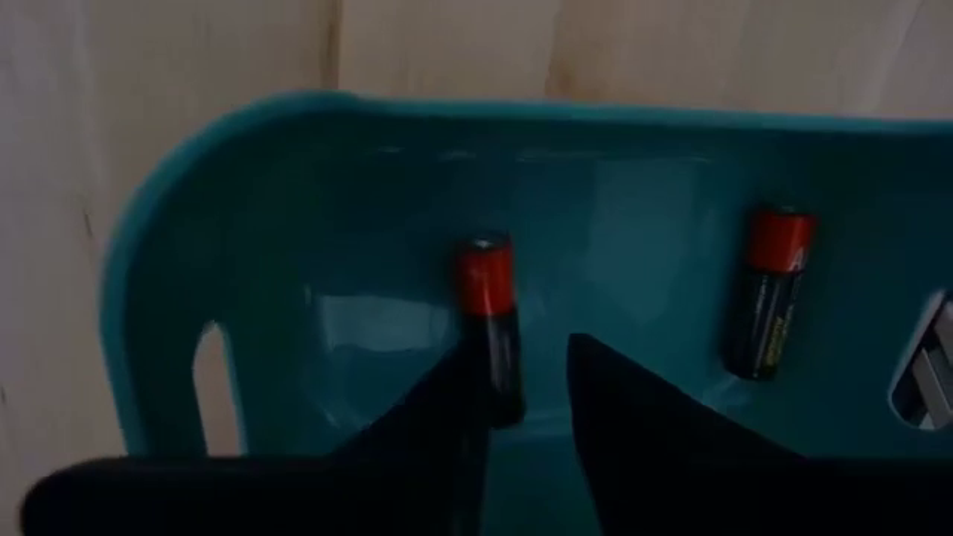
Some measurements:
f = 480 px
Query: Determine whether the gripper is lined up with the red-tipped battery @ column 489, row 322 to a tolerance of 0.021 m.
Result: Yep
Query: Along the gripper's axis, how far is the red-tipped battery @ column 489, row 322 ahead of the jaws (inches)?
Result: 0.3 in forward.
